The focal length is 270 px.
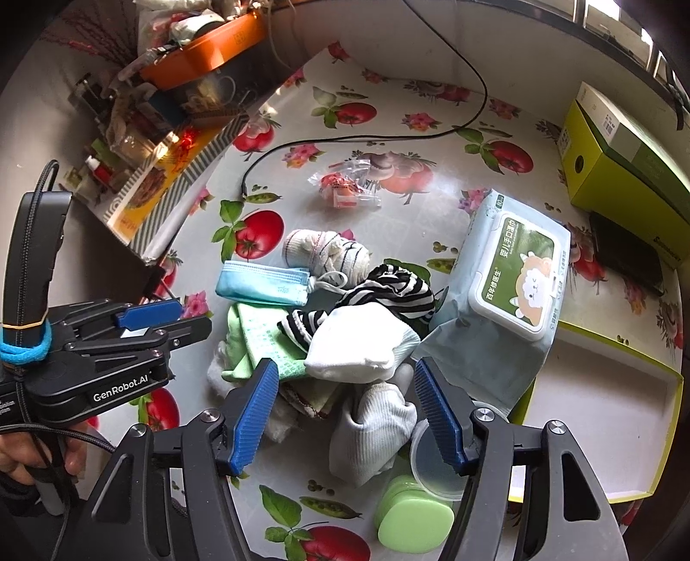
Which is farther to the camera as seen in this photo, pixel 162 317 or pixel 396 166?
pixel 396 166

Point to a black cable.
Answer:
[345,138]

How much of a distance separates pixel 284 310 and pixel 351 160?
19.1 cm

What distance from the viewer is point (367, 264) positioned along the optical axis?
22.9cm

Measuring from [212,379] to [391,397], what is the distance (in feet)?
0.555

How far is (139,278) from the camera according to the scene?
329mm

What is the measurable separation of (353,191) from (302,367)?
7.28 inches

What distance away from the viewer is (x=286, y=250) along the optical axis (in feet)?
0.776

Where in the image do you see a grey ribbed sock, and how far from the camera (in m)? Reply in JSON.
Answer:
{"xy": [371, 432], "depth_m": 0.156}

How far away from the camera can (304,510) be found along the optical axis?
0.183 meters

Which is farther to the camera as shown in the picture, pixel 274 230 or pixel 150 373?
pixel 274 230

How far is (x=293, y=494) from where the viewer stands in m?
0.191

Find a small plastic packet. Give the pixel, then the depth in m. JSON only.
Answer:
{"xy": [345, 190], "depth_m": 0.262}

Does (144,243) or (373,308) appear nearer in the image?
(373,308)

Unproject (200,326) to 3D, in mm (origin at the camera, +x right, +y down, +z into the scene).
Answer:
(-103, 23, 168)

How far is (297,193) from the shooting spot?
308 millimetres

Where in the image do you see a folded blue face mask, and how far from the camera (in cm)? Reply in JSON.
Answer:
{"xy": [261, 283], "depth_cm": 22.4}

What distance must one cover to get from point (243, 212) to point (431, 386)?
31.1 cm

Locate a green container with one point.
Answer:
[414,518]

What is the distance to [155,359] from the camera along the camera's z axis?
4.19 inches

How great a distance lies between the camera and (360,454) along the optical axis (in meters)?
0.158

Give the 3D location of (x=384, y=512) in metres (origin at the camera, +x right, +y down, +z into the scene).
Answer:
(0.027, 0.146, 0.131)

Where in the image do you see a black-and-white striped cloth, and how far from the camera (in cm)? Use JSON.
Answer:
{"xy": [388, 289], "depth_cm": 20.4}
